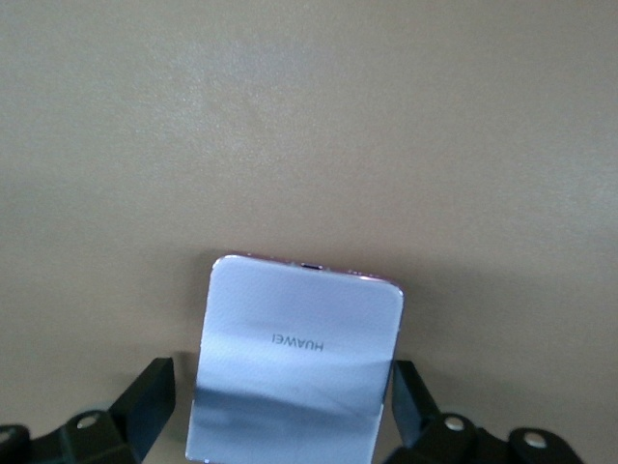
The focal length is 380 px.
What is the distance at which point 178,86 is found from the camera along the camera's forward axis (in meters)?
0.148

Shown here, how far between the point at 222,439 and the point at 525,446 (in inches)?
4.09

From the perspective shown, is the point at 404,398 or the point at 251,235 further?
the point at 251,235

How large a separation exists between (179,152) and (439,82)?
4.32 inches

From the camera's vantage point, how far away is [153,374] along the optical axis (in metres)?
0.134

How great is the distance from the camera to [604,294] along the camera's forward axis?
16.2 centimetres

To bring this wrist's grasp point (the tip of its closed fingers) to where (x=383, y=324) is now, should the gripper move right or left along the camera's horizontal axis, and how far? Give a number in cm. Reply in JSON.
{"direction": "right", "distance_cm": 3.8}

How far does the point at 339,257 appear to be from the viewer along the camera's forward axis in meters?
0.156

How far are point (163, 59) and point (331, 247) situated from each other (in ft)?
0.331

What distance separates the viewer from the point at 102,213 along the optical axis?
151 millimetres

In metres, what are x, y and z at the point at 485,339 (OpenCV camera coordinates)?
(0.075, 0.046, 0.161)

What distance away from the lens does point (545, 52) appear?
0.500ft

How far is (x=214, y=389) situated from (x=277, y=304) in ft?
0.132

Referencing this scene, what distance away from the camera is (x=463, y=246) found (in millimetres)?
158

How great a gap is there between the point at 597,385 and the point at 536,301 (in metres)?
0.049

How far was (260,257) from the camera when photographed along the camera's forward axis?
0.147 m

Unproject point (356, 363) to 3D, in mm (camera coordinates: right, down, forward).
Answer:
(17, 49, 140)

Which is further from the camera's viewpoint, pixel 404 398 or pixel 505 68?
pixel 505 68

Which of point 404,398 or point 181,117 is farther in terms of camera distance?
point 181,117

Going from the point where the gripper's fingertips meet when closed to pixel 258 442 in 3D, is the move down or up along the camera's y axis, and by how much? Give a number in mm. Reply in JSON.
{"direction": "down", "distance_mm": 20}

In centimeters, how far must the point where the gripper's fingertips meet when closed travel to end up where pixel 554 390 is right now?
11.9

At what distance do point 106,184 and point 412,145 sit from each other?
0.126 m

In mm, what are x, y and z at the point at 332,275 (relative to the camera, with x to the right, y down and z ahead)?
(8, 15, 138)

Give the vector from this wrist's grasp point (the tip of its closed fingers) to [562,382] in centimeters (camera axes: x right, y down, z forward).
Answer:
(12.2, 0.6, 0.0)

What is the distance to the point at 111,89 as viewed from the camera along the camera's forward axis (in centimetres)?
14.7
